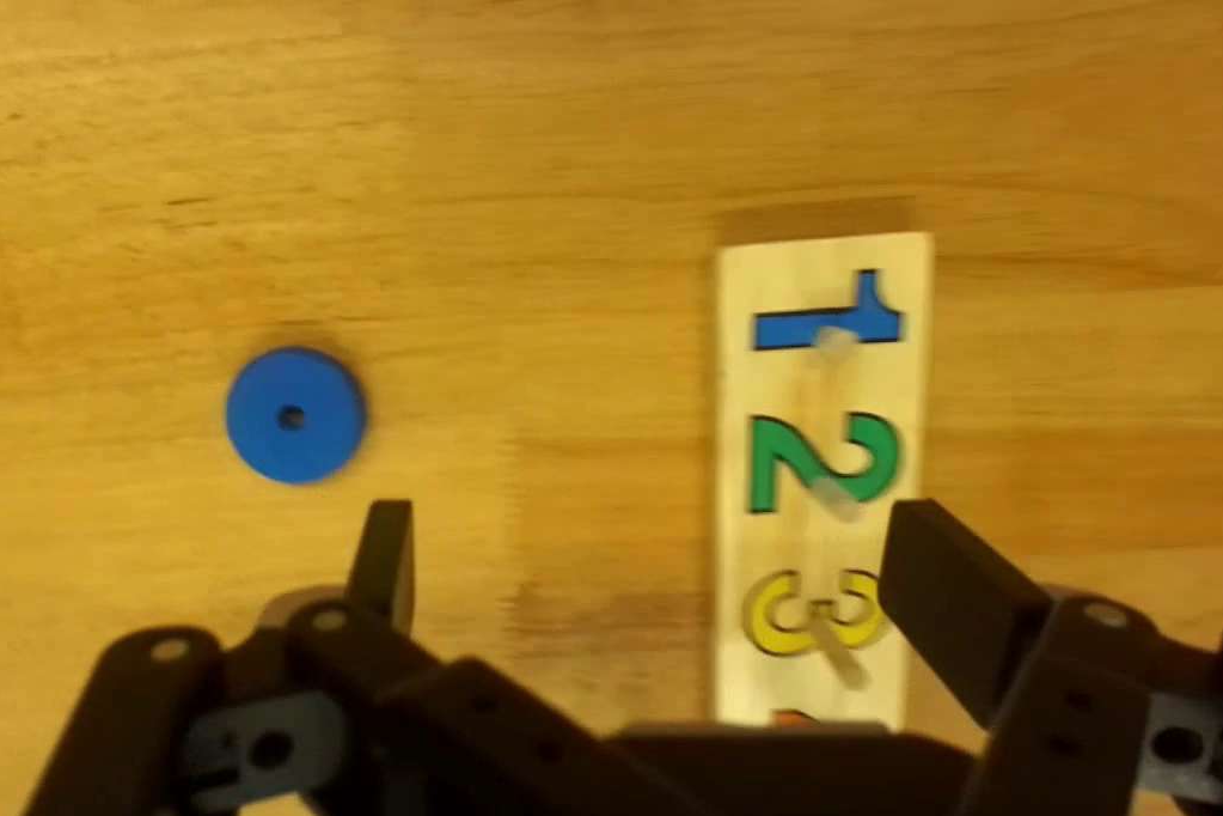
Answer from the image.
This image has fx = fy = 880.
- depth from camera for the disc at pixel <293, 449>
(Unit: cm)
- 25 cm or so.
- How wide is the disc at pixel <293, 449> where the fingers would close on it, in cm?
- About 4 cm, judging by the image.
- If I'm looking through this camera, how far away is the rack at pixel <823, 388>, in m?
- 0.24 m or so.
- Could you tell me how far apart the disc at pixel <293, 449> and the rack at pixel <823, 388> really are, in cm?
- roughly 15 cm
